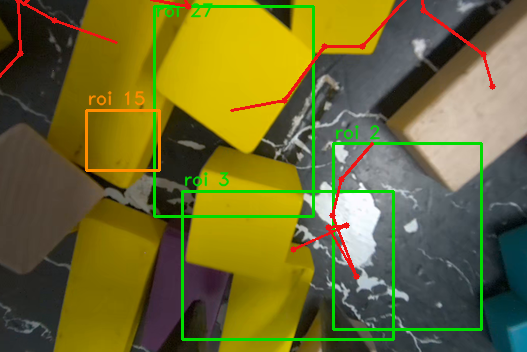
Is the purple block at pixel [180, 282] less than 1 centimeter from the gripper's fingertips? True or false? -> False.
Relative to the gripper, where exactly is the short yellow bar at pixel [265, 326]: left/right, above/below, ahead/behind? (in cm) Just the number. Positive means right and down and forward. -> [0.0, 1.4, 0.5]
